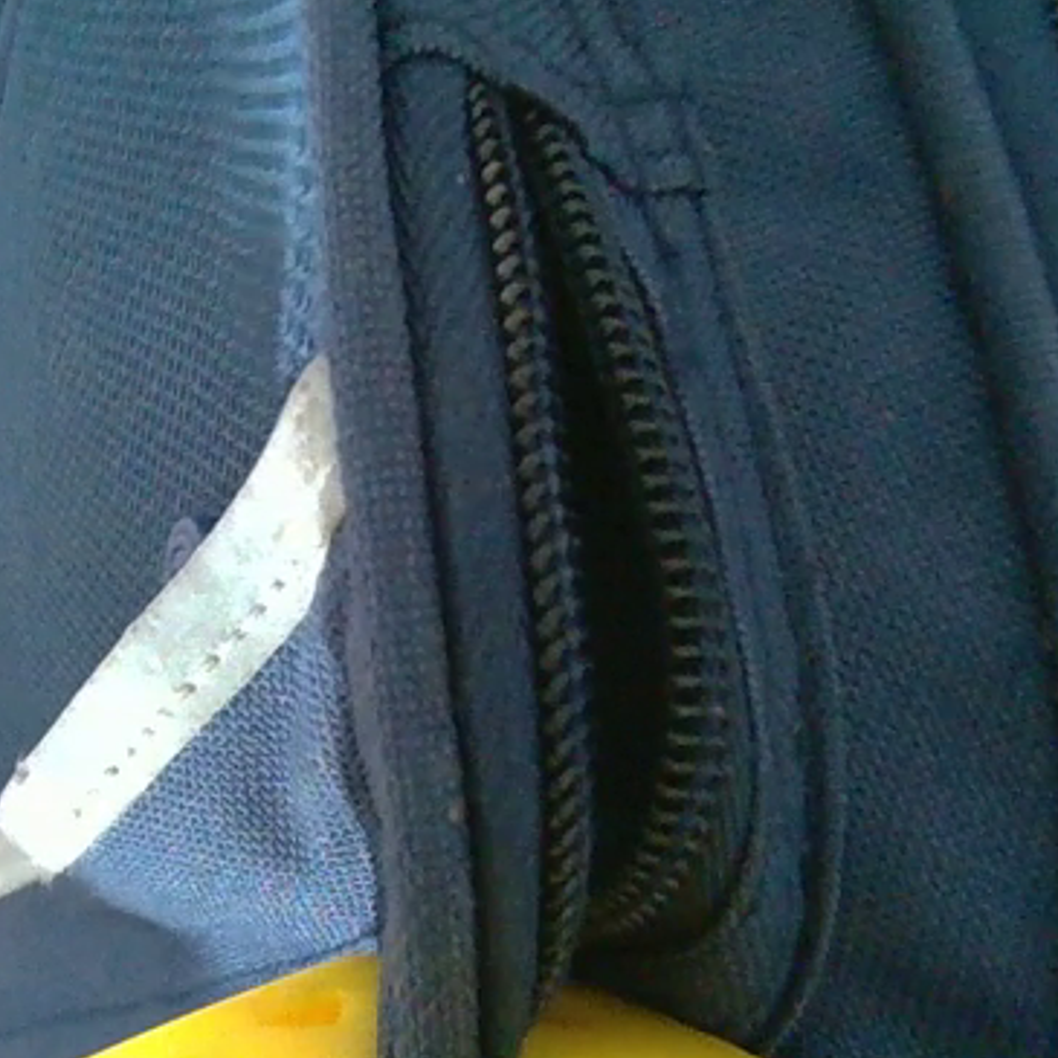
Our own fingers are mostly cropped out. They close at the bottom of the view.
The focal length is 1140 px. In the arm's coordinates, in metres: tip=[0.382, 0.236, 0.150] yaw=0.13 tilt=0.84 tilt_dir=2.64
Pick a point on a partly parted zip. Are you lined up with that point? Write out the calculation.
Partly parted zip: pixel (555, 685)
Spot straight below the gripper: (947, 813)
Offset right in the image ≈ 0.021 m, ignoring height (the point only appears left of the landing spot because of the viewpoint)
Offset up in the image ≈ 0.030 m
Image right, in the arm's axes = (cos(yaw), sin(yaw)) = (cos(0.13), sin(0.13)) = (0.992, 0.130)
Image up, in the arm's axes = (-sin(yaw), cos(yaw)) = (-0.130, 0.992)
Move = offset right × image right + offset up × image up = 0.021 × (0.992, 0.130) + 0.030 × (-0.130, 0.992) = (0.017, 0.032) m
Goal = tip + move = (0.382, 0.236) + (0.017, 0.032) = (0.399, 0.268) m
Distance to move = √(0.017² + 0.032²) = 0.036 m
Lined up (within 0.02 m)? 0.036 ≥ 0.02, so no
